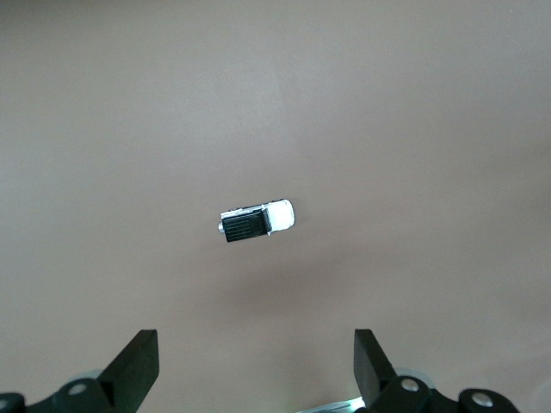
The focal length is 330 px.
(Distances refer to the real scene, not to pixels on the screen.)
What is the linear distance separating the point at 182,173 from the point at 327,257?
30.5 cm

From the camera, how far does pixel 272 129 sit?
22.85 inches

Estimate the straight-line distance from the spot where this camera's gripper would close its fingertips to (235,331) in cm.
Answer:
51.3

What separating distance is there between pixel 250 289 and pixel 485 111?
1.743 feet

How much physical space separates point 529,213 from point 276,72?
20.85 inches

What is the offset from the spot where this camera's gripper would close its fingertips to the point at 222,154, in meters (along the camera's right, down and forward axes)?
(-0.087, -0.160, 0.422)

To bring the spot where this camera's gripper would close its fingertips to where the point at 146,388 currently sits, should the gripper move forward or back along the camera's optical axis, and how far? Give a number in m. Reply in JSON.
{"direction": "back", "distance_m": 0.028}

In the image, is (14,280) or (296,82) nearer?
(296,82)

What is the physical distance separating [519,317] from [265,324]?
0.50m

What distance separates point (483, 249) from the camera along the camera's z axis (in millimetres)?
625

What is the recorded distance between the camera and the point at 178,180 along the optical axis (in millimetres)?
591

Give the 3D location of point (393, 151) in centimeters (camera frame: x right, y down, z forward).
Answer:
(20.5, -10.4, 59.1)

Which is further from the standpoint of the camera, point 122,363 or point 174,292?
point 174,292

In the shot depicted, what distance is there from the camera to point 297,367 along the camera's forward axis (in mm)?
659

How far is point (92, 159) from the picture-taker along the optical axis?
581 millimetres

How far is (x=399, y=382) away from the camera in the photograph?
0.351 ft

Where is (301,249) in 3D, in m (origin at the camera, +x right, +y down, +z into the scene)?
(0.044, 0.073, 0.619)

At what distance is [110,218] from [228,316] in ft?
0.93

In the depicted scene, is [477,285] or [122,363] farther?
[477,285]

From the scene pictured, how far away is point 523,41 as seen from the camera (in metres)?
0.56

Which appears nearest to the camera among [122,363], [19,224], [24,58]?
[122,363]

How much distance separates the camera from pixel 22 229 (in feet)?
1.96

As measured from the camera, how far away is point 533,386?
2.223 feet

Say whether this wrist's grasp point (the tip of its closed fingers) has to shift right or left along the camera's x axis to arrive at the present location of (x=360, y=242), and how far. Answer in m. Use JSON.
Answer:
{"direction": "right", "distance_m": 0.162}

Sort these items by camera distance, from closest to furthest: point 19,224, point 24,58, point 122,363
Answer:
point 122,363 < point 24,58 < point 19,224

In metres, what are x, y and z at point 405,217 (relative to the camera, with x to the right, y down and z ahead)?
(0.233, 0.013, 0.612)

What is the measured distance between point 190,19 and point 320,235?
430 mm
